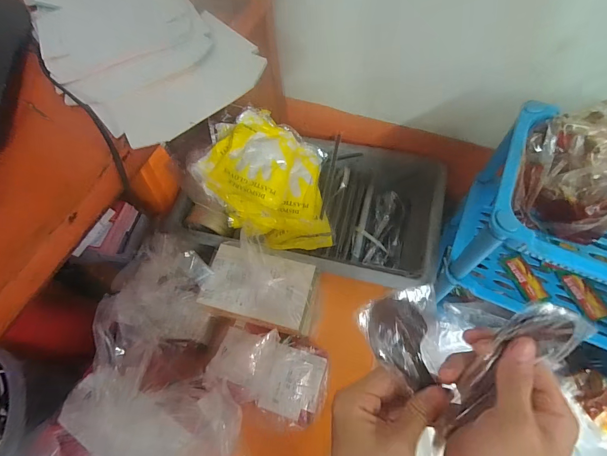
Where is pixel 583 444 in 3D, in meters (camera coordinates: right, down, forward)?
(0.400, 0.309, 0.478)

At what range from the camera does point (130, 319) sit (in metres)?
0.385

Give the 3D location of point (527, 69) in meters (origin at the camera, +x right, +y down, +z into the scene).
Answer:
(0.314, -0.222, 0.465)

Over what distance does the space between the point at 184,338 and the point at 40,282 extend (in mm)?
299

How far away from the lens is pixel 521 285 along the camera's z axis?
47.9 cm

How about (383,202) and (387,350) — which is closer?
(387,350)

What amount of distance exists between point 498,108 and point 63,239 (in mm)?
607

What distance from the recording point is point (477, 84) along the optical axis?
52.1cm

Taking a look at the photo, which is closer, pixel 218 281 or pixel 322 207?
pixel 218 281

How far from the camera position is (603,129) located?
0.360 meters

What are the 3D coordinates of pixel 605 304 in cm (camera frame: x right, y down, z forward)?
(41.4, 10.5, 45.8)

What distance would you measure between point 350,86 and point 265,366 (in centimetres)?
50.3

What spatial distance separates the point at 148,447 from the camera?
376 millimetres

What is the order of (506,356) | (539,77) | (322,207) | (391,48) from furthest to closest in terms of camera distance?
(322,207) → (391,48) → (539,77) → (506,356)

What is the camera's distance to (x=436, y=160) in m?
0.625

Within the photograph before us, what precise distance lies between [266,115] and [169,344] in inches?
18.14

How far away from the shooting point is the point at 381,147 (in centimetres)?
69.3

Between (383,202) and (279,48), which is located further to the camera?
(383,202)

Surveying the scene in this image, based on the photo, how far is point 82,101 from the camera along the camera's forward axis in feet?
1.094

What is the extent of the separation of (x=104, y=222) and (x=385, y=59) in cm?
57.8

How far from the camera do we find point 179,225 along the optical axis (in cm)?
65.2

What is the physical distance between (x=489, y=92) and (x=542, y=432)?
0.477 metres

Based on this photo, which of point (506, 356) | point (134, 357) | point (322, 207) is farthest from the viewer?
point (322, 207)
